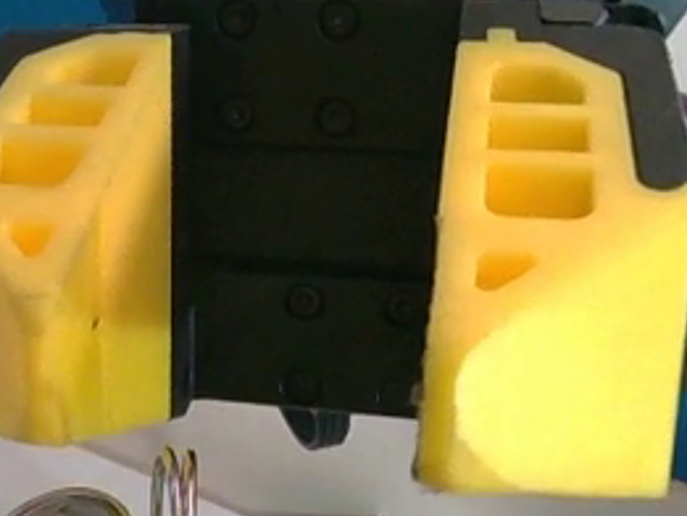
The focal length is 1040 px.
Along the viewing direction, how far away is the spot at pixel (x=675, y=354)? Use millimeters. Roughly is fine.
105 mm

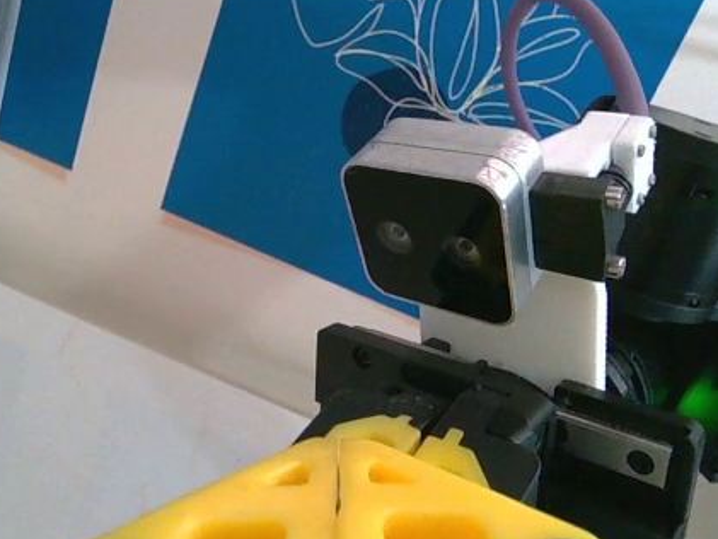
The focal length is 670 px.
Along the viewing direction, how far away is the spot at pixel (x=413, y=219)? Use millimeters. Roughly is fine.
153 mm

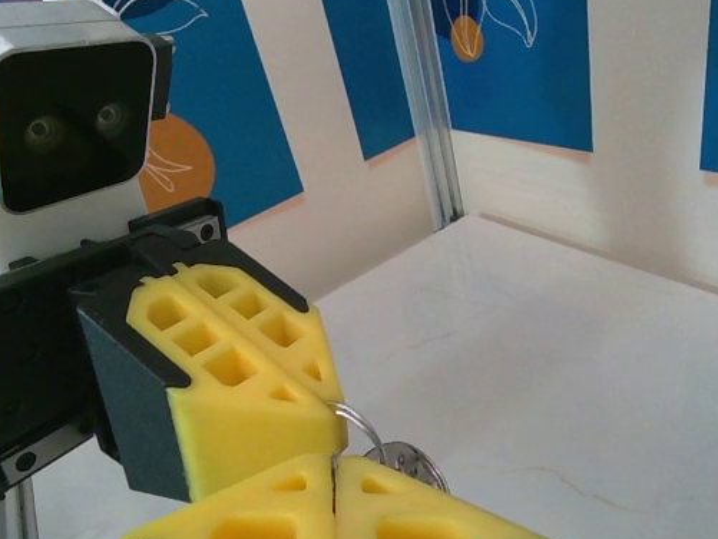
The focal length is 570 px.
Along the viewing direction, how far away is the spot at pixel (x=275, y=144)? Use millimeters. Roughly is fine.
762 mm

